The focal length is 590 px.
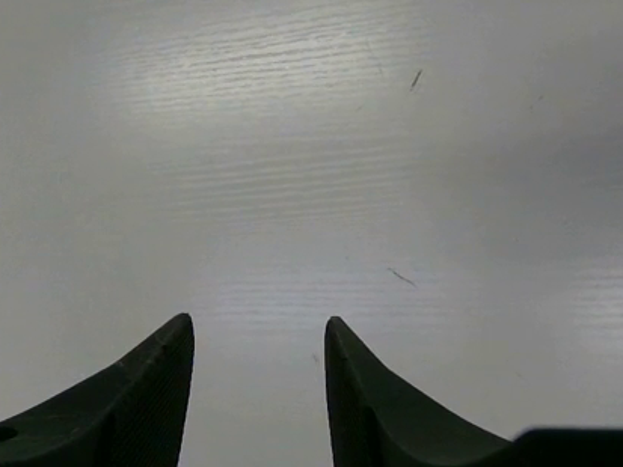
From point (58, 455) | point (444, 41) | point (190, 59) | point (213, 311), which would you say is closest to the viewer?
point (58, 455)

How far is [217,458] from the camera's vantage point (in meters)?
0.383

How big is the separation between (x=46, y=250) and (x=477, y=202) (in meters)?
0.262

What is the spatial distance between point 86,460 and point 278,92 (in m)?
0.243

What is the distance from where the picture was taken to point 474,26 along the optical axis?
258mm

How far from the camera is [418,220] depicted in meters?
0.292

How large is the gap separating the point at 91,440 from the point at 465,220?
0.784 feet

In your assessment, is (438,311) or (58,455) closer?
(58,455)

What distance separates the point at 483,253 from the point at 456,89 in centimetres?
7.9

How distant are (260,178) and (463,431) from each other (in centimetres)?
24.1

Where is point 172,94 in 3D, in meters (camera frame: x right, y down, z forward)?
(-0.072, -0.073, 0.307)

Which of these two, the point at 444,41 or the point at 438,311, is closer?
the point at 444,41

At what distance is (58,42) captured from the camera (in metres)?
0.316

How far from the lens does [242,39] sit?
0.288m

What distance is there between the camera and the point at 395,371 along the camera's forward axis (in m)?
0.323

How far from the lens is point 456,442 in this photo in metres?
0.074

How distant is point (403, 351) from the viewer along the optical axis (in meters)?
0.318

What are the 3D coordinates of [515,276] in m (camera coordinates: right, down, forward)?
(0.097, 0.021, 0.288)

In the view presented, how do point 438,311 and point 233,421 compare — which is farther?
point 233,421

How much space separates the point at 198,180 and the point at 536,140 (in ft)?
0.554

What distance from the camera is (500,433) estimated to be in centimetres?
31.7

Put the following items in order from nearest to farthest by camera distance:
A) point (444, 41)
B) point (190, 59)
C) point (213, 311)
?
point (444, 41) → point (190, 59) → point (213, 311)

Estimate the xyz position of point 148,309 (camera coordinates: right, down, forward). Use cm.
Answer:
(-10.0, 4.7, 35.9)
